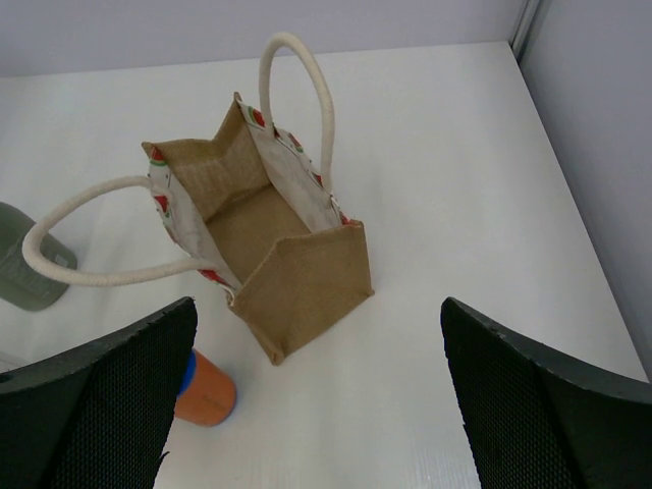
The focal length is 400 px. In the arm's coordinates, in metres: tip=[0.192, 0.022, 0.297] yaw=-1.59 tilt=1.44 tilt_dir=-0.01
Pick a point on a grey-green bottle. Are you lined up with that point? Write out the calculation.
Grey-green bottle: at (25, 287)
Where the gripper would land if it went straight down: (342, 424)
Error right in the picture ≈ -0.349 m
Error up in the picture ≈ 0.134 m
Picture right, in the arm's axes = (cos(yaw), sin(yaw)) = (cos(-1.59), sin(-1.59)) = (-0.019, -1.000)
Picture up, in the arm's axes = (-sin(yaw), cos(yaw)) = (1.000, -0.019)
Move = error right × picture right + error up × picture up = -0.349 × (-0.019, -1.000) + 0.134 × (1.000, -0.019) = (0.141, 0.346) m
Goal = tip + move = (0.192, 0.022) + (0.141, 0.346) = (0.333, 0.368) m
Distance to move = √(0.141² + 0.346²) = 0.374 m
Lined up (within 0.02 m)? 0.374 ≥ 0.02, so no
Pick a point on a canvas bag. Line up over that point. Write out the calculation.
Canvas bag: at (246, 204)
Where the gripper would land if it went straight down: (342, 424)
Error right in the picture ≈ -0.121 m
Error up in the picture ≈ 0.268 m
Picture right, in the arm's axes = (cos(yaw), sin(yaw)) = (cos(-1.59), sin(-1.59)) = (-0.019, -1.000)
Picture up, in the arm's axes = (-sin(yaw), cos(yaw)) = (1.000, -0.019)
Move = error right × picture right + error up × picture up = -0.121 × (-0.019, -1.000) + 0.268 × (1.000, -0.019) = (0.270, 0.116) m
Goal = tip + move = (0.192, 0.022) + (0.270, 0.116) = (0.462, 0.138) m
Distance to move = √(0.270² + 0.116²) = 0.294 m
Already lined up (within 0.02 m)? 0.294 ≥ 0.02, so no
